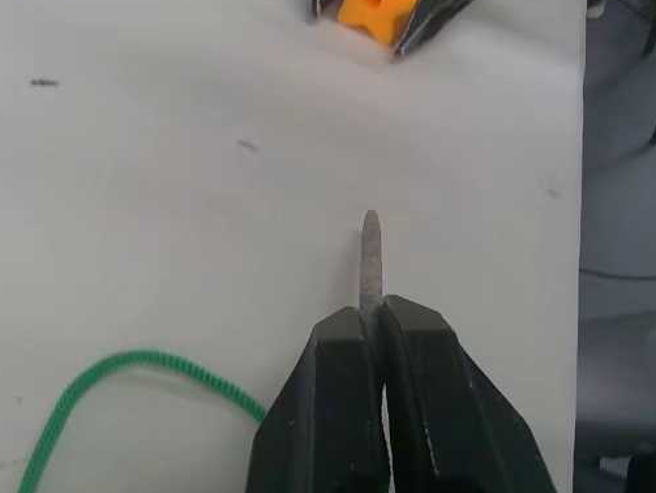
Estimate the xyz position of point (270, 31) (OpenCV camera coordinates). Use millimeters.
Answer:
(-21, -78, 190)

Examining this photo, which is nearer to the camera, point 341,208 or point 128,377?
point 128,377

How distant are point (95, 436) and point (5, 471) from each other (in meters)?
0.016

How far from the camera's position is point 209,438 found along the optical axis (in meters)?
0.102

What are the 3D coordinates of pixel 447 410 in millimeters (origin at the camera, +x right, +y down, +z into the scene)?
(15, 20, 63)

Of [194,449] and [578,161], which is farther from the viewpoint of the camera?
[578,161]

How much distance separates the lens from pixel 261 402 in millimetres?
108

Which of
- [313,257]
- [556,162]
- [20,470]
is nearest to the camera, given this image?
[20,470]

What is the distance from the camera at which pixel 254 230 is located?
0.448 feet

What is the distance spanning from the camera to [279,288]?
0.415 feet

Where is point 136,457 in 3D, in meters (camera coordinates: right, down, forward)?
(-0.037, 0.041, 0.097)

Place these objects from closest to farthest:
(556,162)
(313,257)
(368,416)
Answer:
1. (368,416)
2. (313,257)
3. (556,162)

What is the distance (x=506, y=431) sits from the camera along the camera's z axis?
63mm

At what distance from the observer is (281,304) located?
124mm

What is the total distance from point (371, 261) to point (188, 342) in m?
0.047

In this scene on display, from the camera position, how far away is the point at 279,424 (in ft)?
0.214

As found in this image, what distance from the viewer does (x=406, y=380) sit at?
0.068 meters

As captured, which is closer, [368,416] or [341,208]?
[368,416]

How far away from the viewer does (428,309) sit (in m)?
0.085

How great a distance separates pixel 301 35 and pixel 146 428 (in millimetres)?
149

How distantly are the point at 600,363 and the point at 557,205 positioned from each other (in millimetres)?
193

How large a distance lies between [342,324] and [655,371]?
0.958ft
